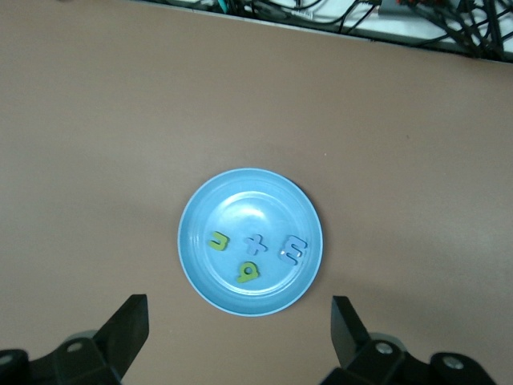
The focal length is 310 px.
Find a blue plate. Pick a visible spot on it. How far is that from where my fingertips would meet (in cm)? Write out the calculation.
Where the fingertips would meet: pixel (239, 313), depth ≈ 16.4 cm
Blue plate: pixel (250, 233), depth ≈ 44.0 cm
Forward = object depth - fingertip depth = 44.0 - 16.4 = 27.6 cm
Right of the fingertips ≈ -0.2 cm
Down from the fingertips ≈ -1.0 cm
Straight-line distance = √(forward² + right² + down²) = √(27.6² + (-0.2)² + (-1.0)²) = 27.6 cm
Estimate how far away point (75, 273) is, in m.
0.492
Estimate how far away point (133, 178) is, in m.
0.481
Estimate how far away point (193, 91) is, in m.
0.470
